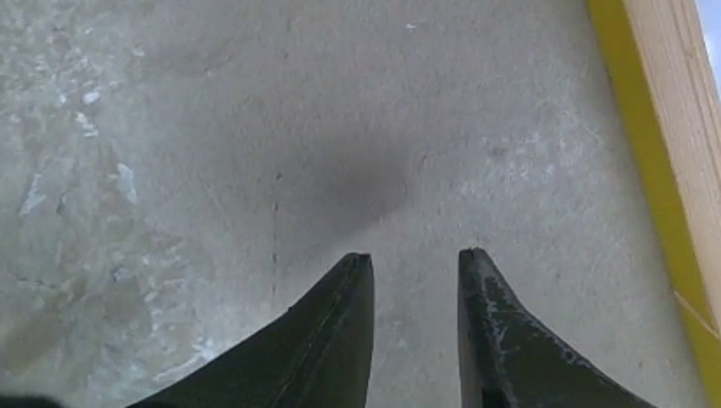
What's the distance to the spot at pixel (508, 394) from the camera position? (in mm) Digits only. 79
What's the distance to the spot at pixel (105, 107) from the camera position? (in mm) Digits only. 157
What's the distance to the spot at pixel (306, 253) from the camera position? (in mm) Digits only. 173
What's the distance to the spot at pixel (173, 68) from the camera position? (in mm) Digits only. 156
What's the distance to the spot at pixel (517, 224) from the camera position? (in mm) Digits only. 177
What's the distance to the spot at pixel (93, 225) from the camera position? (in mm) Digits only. 165
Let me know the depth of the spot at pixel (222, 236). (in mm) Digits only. 170
